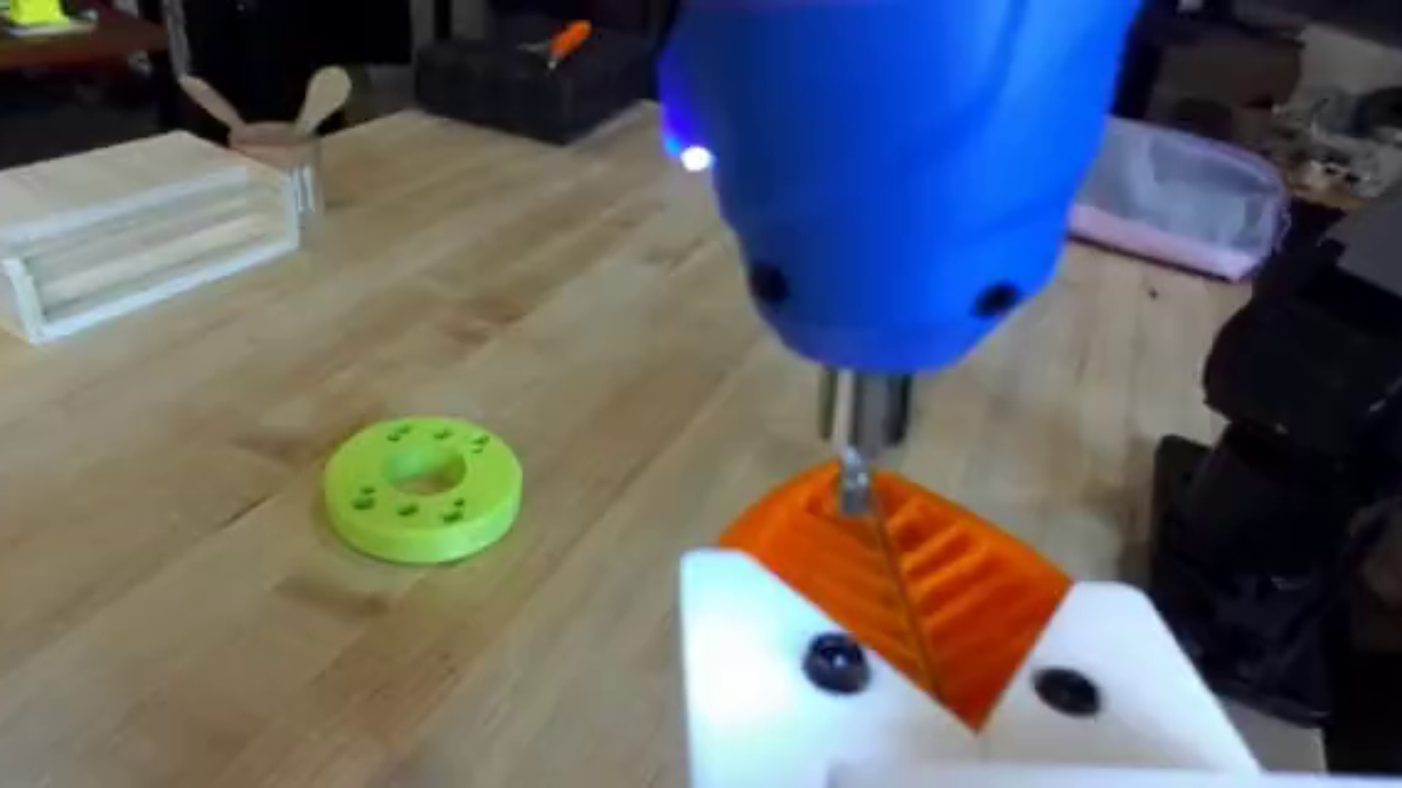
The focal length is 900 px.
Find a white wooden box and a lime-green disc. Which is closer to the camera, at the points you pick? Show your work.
White wooden box: at (62, 242), depth: about 50.0 cm
Lime-green disc: at (425, 471), depth: about 42.6 cm
Comparison: 42.6 < 50.0
Answer: lime-green disc
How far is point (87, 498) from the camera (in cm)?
40.1
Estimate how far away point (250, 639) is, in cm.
35.0
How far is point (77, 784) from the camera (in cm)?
29.4
